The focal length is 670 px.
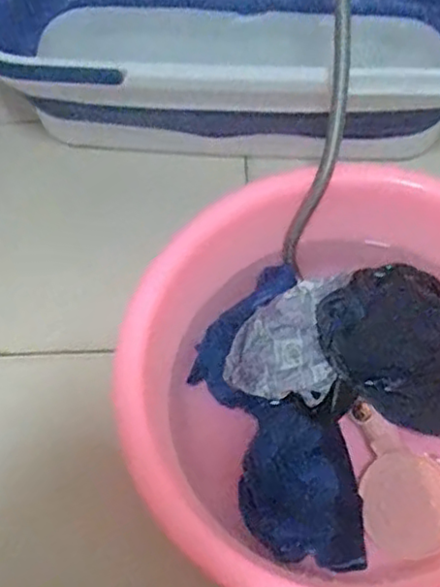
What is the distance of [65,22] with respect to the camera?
78.5 cm

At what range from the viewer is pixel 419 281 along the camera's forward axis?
61.8 cm

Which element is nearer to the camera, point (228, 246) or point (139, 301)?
point (139, 301)

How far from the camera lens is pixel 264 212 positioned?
598mm

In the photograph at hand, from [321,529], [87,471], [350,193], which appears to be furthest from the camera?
[87,471]

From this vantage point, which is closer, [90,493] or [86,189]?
[90,493]

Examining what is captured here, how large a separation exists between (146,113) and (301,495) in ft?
1.263

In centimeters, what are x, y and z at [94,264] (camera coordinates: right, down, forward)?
(-17.2, -3.8, 93.3)

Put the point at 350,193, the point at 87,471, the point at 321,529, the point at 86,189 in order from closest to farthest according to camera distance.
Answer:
1. the point at 321,529
2. the point at 350,193
3. the point at 87,471
4. the point at 86,189

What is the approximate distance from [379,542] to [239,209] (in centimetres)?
29.9

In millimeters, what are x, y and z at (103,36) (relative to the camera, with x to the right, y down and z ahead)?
(-131, -286, 795)

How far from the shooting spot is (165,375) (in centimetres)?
56.3

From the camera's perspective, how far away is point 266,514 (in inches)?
21.27

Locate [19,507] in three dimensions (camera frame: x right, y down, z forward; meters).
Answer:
(-0.196, 0.210, 0.643)

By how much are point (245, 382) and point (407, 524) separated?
0.176 m

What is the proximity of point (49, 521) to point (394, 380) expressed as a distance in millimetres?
357

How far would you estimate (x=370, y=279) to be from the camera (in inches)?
24.40

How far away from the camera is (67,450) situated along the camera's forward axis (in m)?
0.660

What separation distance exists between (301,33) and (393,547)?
535 millimetres

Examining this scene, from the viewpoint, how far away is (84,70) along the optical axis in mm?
610

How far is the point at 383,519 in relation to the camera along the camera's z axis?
0.531 metres

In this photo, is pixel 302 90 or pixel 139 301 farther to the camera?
pixel 302 90

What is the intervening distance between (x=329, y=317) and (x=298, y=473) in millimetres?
141
